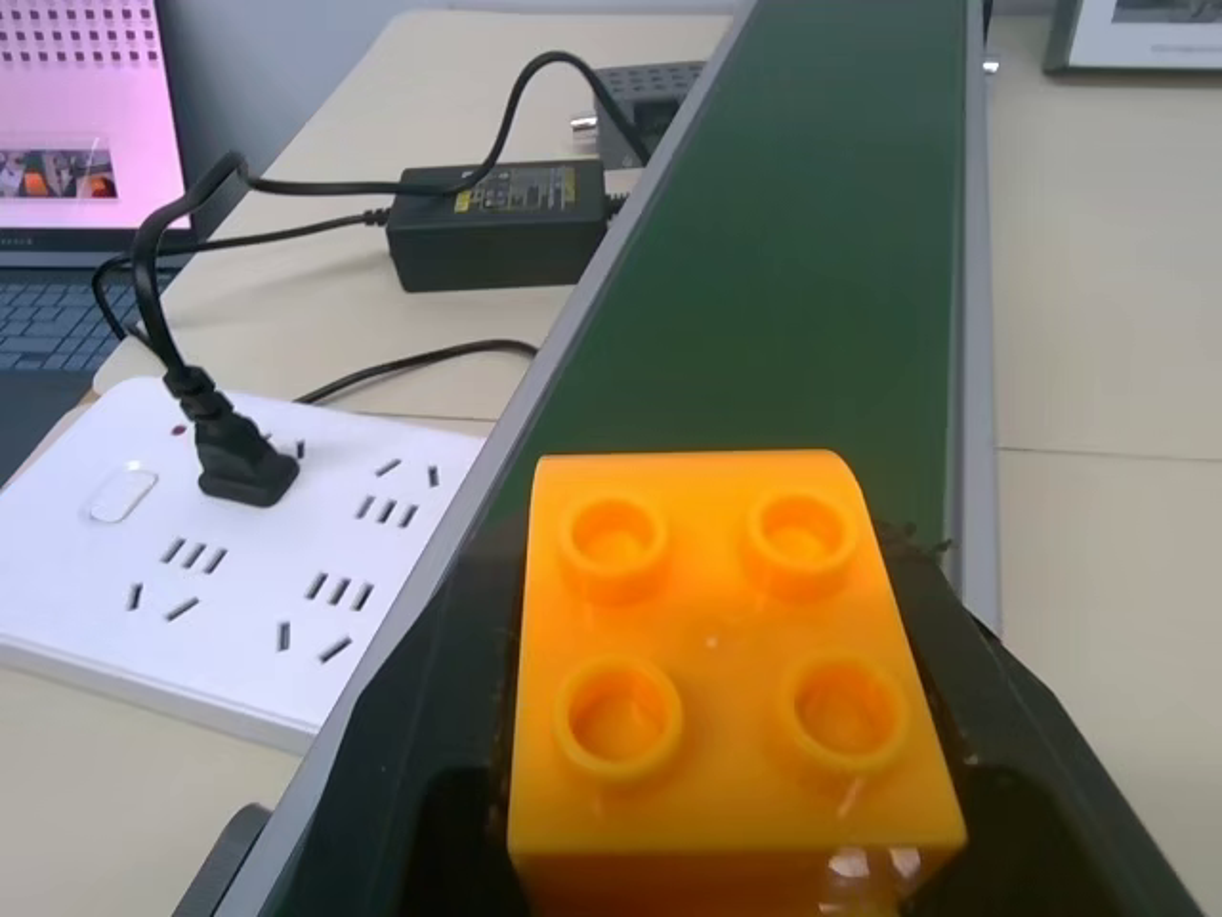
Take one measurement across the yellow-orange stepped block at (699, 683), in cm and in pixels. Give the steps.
Real size: about 3.3 cm
Edges: (518, 683), (919, 683)
Apparent size = 919 - 518 = 401 px
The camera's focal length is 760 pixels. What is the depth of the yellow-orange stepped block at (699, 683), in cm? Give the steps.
Depth = focal length * real size / apparent size = 760 * 3.3 / 401 = 6.3 cm
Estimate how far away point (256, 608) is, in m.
0.200
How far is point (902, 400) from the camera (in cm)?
16.2
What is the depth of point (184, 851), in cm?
17.9
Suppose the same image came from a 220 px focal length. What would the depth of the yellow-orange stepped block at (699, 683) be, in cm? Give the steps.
Depth = focal length * real size / apparent size = 220 * 3.3 / 401 = 1.8 cm
